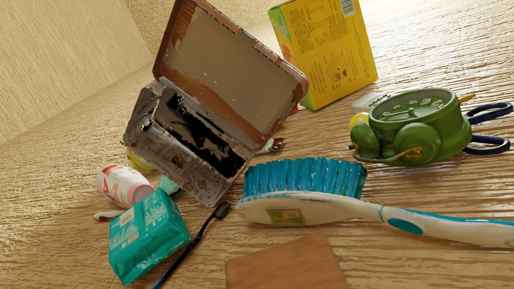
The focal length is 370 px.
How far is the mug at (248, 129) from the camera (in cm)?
71.6
